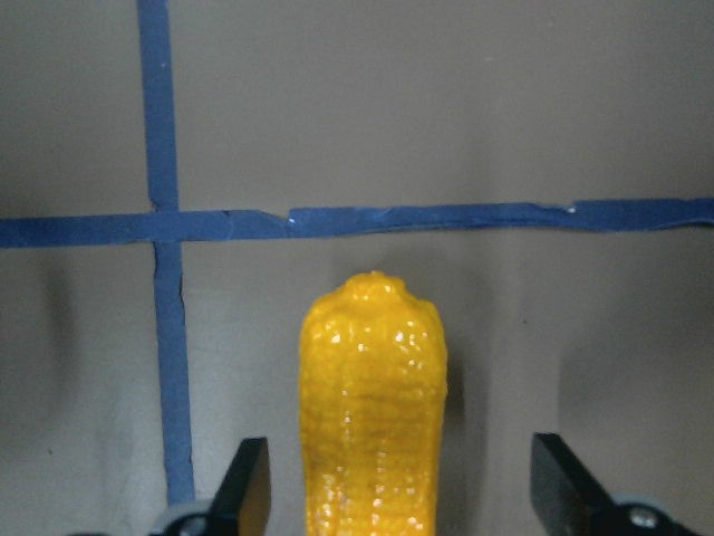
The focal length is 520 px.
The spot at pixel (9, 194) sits 174 mm from the camera.
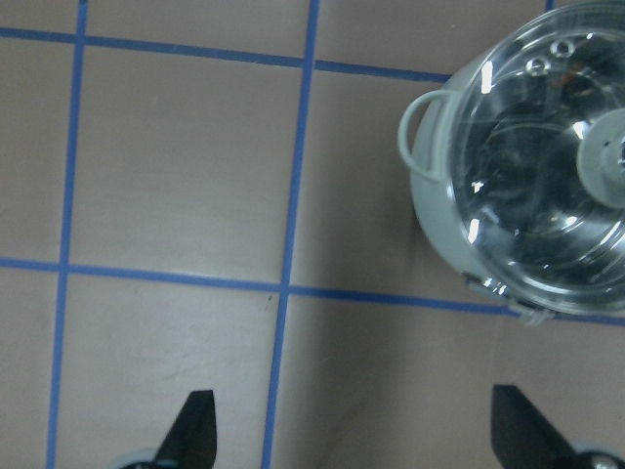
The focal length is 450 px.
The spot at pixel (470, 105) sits 347 mm from the camera.
